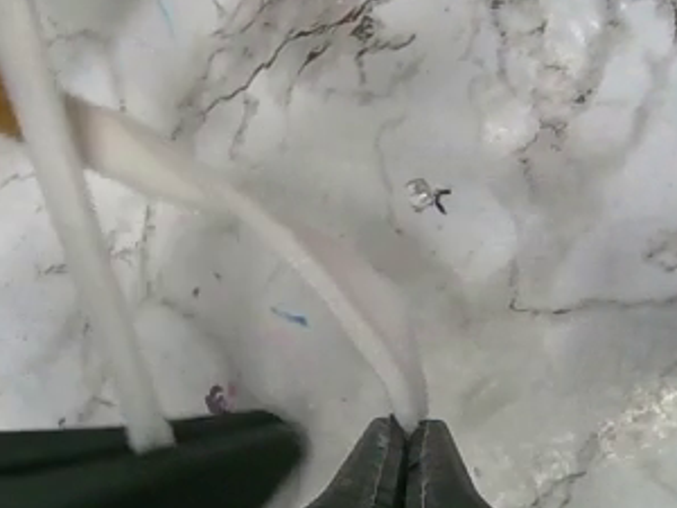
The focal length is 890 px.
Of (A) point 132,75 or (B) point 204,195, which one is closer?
(B) point 204,195

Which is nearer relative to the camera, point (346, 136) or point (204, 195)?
point (204, 195)

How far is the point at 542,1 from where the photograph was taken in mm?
170

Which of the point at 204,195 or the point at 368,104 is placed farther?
the point at 368,104

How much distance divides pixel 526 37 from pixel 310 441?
11.2 cm

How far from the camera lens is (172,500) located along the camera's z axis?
0.194 metres

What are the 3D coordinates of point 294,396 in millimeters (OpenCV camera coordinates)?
(-11, 36, 223)

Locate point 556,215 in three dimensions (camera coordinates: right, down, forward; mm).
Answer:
(44, -8, 178)

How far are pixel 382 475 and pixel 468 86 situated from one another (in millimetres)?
94

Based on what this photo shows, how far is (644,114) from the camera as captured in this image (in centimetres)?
16.5

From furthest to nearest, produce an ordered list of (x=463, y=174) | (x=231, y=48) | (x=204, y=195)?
(x=231, y=48), (x=463, y=174), (x=204, y=195)

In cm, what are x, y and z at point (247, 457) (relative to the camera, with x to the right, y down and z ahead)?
(-2.1, 4.8, 20.9)

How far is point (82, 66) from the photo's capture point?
232 mm

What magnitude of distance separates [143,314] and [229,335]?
0.027 m

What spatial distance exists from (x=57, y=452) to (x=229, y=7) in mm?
103

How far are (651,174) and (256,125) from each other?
3.58 inches

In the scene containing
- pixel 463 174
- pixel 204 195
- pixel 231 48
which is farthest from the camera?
pixel 231 48

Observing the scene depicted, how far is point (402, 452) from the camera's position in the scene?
127 millimetres

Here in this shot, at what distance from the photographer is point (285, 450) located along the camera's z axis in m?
0.219

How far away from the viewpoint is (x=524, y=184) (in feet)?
0.591

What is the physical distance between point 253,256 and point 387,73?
0.057 m

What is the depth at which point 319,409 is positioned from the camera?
0.723ft

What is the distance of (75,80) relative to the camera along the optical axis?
0.769 ft
